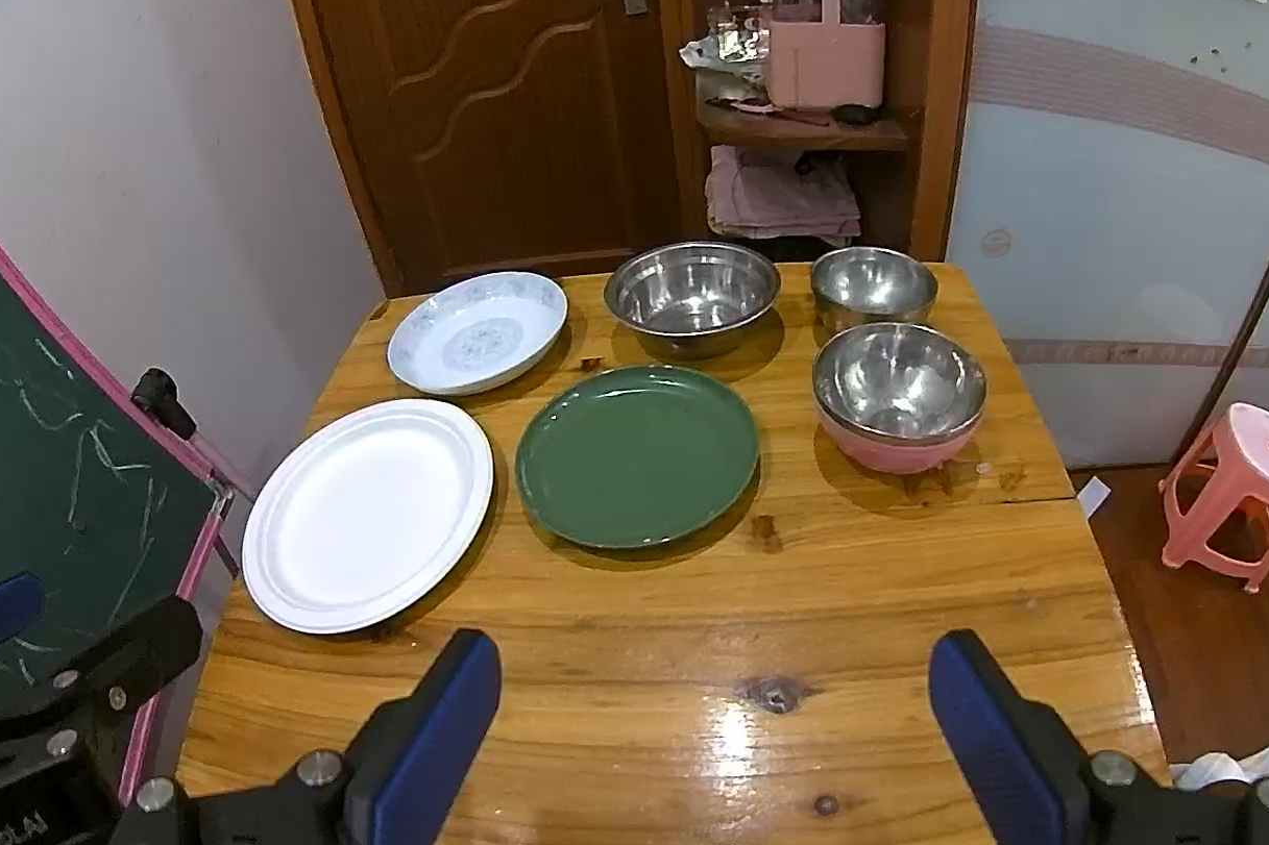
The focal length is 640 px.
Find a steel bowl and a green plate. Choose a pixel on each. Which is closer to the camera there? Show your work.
Steel bowl: at (691, 298), depth ≈ 58.3 cm
Green plate: at (634, 457), depth ≈ 46.7 cm
Depths: 46.7 < 58.3
Answer: green plate
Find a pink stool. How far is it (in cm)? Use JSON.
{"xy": [1260, 453], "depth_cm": 89.1}
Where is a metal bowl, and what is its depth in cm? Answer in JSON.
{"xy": [859, 283], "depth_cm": 54.7}
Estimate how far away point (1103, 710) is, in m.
0.315
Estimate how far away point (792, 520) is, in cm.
42.9
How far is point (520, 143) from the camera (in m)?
1.345
